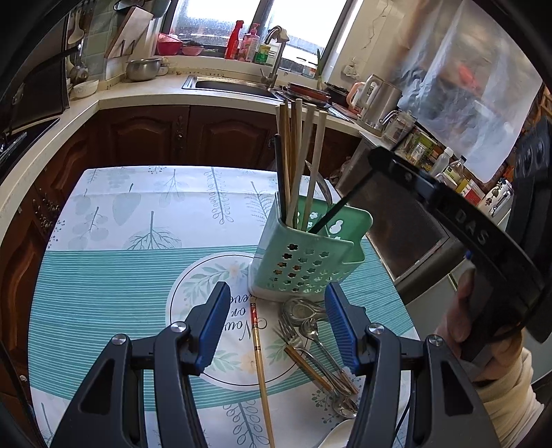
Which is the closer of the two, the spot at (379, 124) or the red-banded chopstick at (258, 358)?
Closer: the red-banded chopstick at (258, 358)
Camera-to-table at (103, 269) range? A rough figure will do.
Around 10in.
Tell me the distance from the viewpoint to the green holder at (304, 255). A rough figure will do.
I'd estimate 9in.
